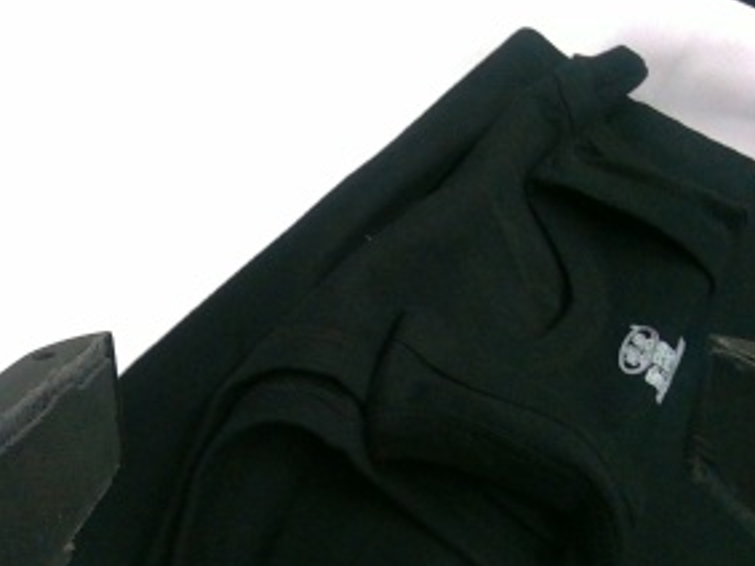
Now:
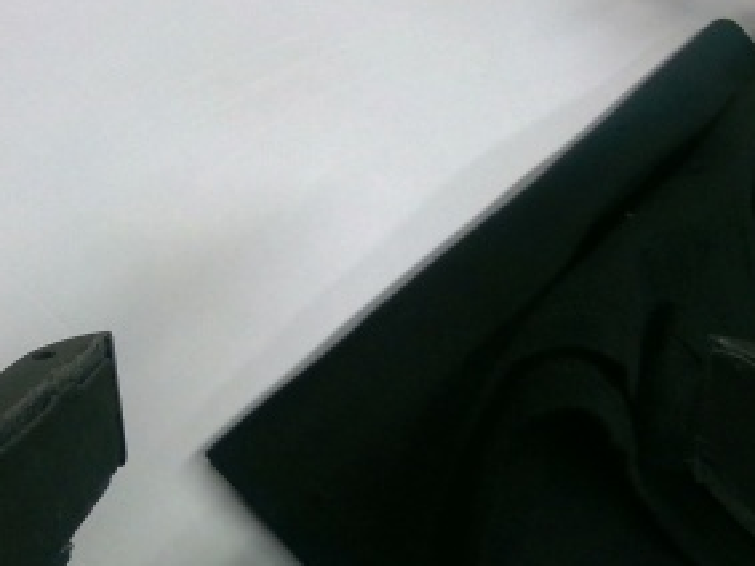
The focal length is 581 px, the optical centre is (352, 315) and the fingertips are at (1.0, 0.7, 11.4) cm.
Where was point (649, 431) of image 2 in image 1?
[374, 427]
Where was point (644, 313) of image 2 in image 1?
[381, 323]
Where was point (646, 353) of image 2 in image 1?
[378, 359]
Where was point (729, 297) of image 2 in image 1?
[490, 292]
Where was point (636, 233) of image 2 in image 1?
[370, 254]
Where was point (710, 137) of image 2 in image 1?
[473, 151]
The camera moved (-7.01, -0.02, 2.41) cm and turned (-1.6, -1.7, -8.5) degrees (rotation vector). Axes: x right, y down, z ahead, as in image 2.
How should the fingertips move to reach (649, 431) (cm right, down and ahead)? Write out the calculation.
Same point in image 1: (374, 427)
Lens distortion: small
Corrected for the turn = (374, 427) rotated by (1.6, 1.7, 8.5) degrees = (376, 414)
Parallax in x = 376 - 649 = -273 px
Pixels from centre = 376 - 352 = 24 px
Depth = (focal length · move right - pixels from centre · move ahead) / parallax = (581 · (-7.01) - 24 · 2.41) / (-273) = (-4072.81 - 57.84) / (-273) = -4130.65 / (-273) = 15.1 cm
Right of the camera = (x - centre x) · depth / focal length = (649 - 352) · 15.1 / 581 = 7.7 cm
Down from the camera = (y - centre y) · depth / focal length = (431 - 315) · 15.1 / 581 = 3.0 cm
Offset = (right, down, depth) - fingertips = (7.7, 3.0, 15.1) - (1.0, 0.7, 11.4) = (6.7, 2.3, 3.7) cm
Would closing now pinch that exact spot? no
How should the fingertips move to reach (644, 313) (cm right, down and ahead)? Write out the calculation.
Same point in image 1: (381, 323)
Lens distortion: small
Corrected for the turn = (381, 323) rotated by (1.6, 1.7, 8.5) degrees = (398, 312)
Parallax in x = 398 - 644 = -246 px
Pixels from centre = 398 - 352 = 46 px
Depth = (focal length · move right - pixels from centre · move ahead) / parallax = (581 · (-7.01) - 46 · 2.41) / (-246) = (-4072.81 - 110.86) / (-246) = -4183.67 / (-246) = 17.0 cm
Right of the camera = (x - centre x) · depth / focal length = (644 - 352) · 17.0 / 581 = 8.5 cm
Down from the camera = (y - centre y) · depth / focal length = (313 - 315) · 17.0 / 581 = -0.1 cm
Offset = (right, down, depth) - fingertips = (8.5, -0.1, 17.0) - (1.0, 0.7, 11.4) = (7.5, -0.8, 5.6) cm
Would closing now pinch that exact spot? no
